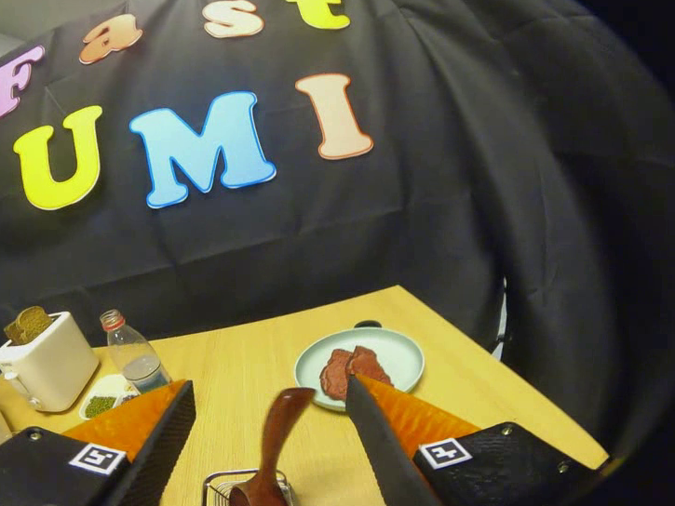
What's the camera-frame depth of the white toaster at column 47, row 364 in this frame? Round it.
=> 12 in
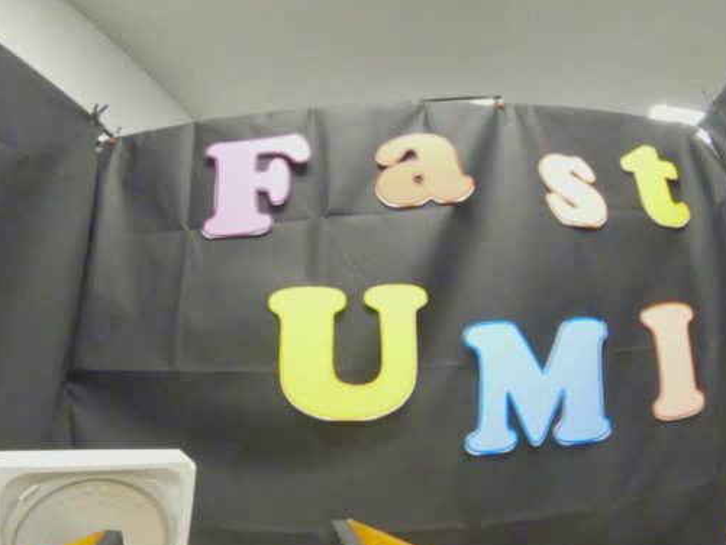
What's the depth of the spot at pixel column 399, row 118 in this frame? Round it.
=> 51 in
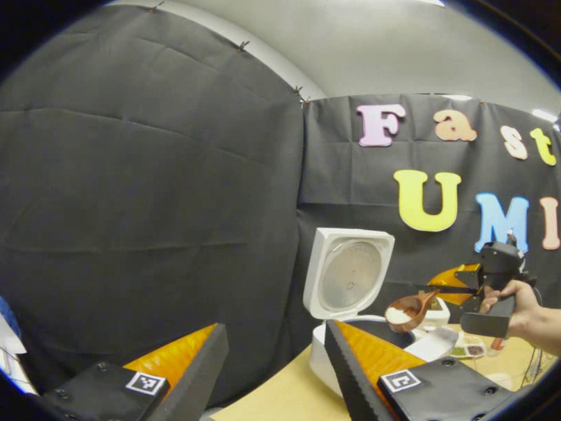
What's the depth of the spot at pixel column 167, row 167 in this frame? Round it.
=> 24 in
